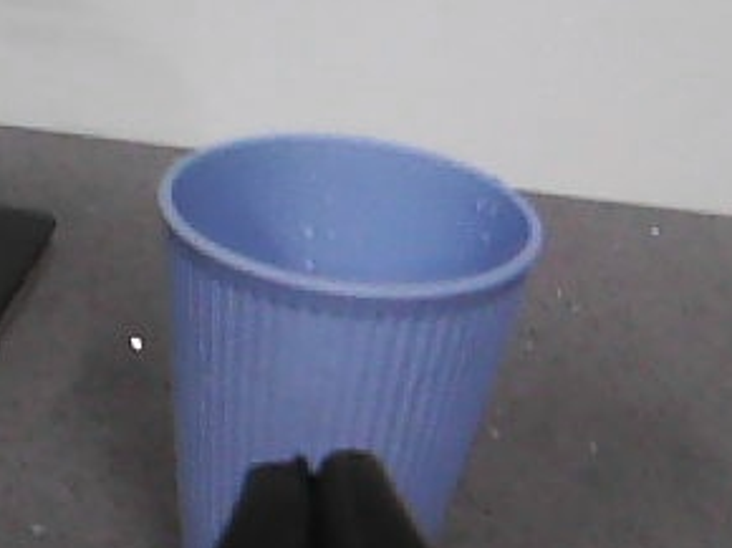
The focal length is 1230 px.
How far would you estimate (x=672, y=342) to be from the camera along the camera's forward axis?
461 mm

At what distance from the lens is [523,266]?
249 millimetres

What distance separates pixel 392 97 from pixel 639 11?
0.388 feet

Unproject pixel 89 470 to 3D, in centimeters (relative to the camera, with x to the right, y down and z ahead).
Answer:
(-7.7, 5.4, 34.4)

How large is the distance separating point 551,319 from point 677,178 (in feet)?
0.548

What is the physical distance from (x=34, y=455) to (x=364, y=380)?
0.478ft

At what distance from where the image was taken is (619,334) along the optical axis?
461mm

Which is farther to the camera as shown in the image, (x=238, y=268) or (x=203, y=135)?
(x=203, y=135)

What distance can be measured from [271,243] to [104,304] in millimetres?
150

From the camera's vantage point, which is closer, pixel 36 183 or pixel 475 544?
pixel 475 544

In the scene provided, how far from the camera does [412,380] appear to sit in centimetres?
24.2

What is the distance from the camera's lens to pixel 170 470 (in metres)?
0.349

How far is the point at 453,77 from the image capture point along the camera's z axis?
572mm

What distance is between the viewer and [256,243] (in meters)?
0.294

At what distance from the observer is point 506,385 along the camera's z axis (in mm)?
415

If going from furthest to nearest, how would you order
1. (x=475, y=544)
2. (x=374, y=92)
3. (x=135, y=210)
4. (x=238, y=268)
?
(x=374, y=92) > (x=135, y=210) > (x=475, y=544) > (x=238, y=268)

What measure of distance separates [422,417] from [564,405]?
16.8cm

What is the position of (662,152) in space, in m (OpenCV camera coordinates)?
(0.140, -0.058, 0.590)

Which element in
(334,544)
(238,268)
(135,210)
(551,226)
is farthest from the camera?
(551,226)

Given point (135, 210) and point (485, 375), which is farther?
point (135, 210)

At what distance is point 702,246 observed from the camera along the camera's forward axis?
536mm

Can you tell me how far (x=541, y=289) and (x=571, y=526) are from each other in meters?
0.146

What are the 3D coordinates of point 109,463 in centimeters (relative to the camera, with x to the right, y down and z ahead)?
(-7.2, 5.3, 34.8)
